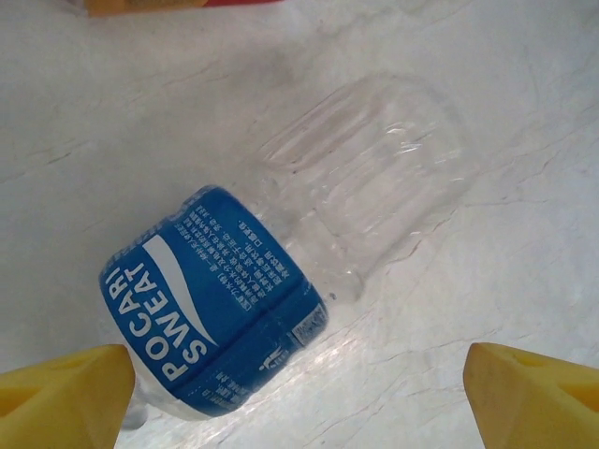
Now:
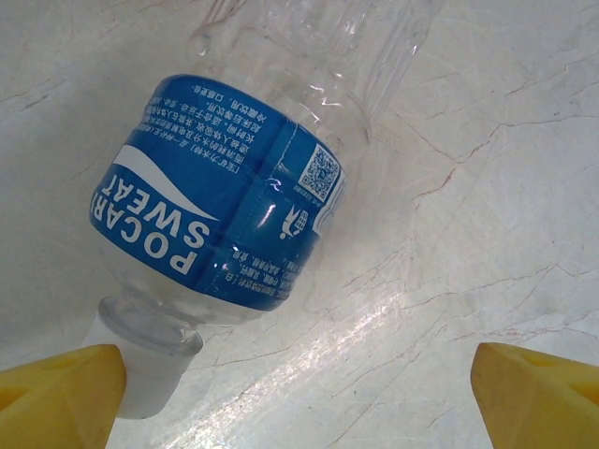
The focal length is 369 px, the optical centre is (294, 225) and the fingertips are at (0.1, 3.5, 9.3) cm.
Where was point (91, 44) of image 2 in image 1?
[116, 110]
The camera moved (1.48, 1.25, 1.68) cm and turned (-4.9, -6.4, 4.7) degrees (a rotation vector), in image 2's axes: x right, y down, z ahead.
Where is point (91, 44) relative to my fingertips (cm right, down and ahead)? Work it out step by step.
In image 1: (116, 110)
Lens distortion: small
Without the rotation = (116, 110) rotated by (4.9, 6.4, -4.7) degrees = (150, 94)
Parallax in x = 150 − 91 = 59 px
Pixels from centre = 150 − 294 = -144 px
Depth = (focal length × move right − pixels from centre × move ahead) ÷ parallax = (369 × 1.48 − (-144) × 1.68) ÷ 59 = (546.12 − (-241.92)) ÷ 59 = 788.04 ÷ 59 = 13.4 cm
Right of the camera ≈ -7.5 cm
Down from the camera ≈ -6.7 cm
Offset = (right, down, depth) − fingertips = (-7.5, -6.7, 13.4) − (0.1, 3.5, 9.3) = (-7.6, -10.2, 4.1) cm
Would closing now pinch that exact spot? no
